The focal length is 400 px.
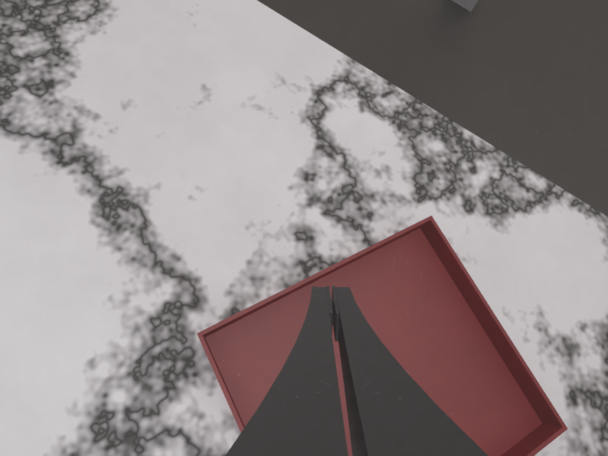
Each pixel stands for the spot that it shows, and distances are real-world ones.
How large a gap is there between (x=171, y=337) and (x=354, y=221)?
160 millimetres

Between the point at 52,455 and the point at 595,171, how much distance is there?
171.8cm

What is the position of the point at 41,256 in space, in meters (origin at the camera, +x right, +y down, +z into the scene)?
(-0.180, 0.019, 0.272)

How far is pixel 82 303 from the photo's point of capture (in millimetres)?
266

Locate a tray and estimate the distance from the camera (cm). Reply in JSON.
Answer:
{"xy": [415, 328], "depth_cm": 29.2}

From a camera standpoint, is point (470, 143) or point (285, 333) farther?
point (470, 143)

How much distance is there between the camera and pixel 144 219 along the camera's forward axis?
0.956 feet

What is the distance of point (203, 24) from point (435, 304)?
31.4cm

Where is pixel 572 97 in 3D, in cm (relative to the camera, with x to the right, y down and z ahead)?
(103.6, -50.3, 152.5)

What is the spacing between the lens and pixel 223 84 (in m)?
0.341

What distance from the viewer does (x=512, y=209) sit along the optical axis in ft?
1.125

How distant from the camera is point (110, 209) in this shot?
290 mm

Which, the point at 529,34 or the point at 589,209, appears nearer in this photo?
the point at 589,209

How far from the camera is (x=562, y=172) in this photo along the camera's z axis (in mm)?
1396

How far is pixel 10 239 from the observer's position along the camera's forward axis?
0.894ft

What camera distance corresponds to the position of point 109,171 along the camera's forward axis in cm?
29.9

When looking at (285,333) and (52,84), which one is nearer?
(285,333)

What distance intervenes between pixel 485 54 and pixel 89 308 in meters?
1.686
